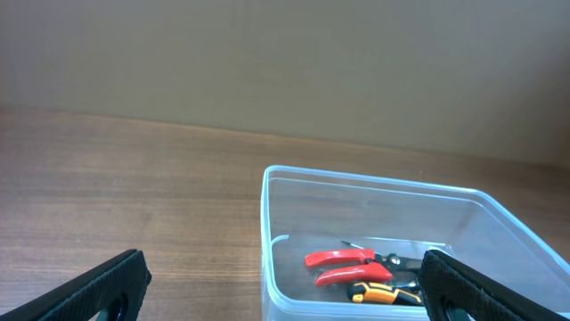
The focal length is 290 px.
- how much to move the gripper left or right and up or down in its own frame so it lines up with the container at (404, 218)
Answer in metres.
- Move 0.169 metres to the right and 0.179 metres down.
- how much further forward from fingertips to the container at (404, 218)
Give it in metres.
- About 0.261 metres along the axis.
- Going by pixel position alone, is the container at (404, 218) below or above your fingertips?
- In the frame, the container at (404, 218) is above the fingertips.
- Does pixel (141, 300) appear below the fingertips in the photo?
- Yes.
